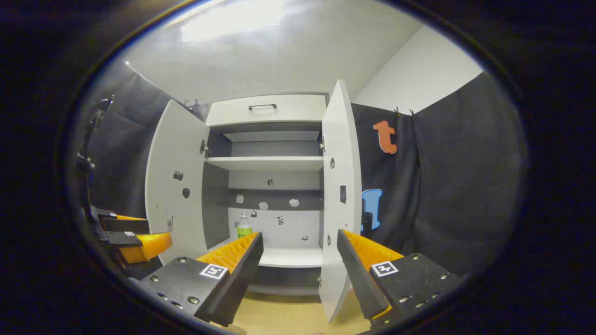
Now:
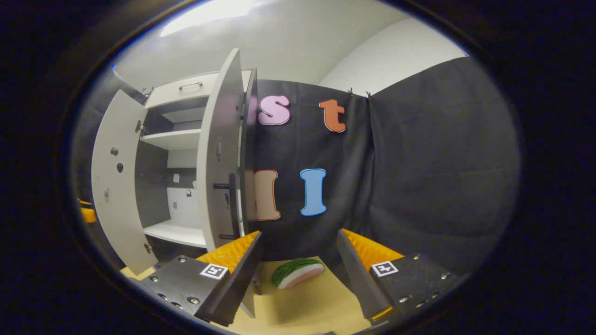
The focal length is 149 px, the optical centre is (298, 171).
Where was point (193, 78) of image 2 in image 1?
[258, 98]
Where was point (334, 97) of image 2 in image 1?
[385, 118]
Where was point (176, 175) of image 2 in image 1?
[239, 196]
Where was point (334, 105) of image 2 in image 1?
[386, 127]
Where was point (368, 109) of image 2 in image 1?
[413, 128]
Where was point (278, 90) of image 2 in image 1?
hidden
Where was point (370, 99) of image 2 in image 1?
[414, 118]
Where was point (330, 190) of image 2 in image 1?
[385, 208]
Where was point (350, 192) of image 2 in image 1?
[401, 208]
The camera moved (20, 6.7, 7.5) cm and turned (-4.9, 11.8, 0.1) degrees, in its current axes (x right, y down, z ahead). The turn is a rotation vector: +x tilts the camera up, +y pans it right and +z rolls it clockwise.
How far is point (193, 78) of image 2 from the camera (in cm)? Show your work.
Match in image 1: (258, 98)
Lens distortion: too large to triangulate
Depth ~ 40.8 cm
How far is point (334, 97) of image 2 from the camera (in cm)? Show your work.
Match in image 1: (385, 118)
Lens distortion: too large to triangulate
Depth ~ 98.2 cm
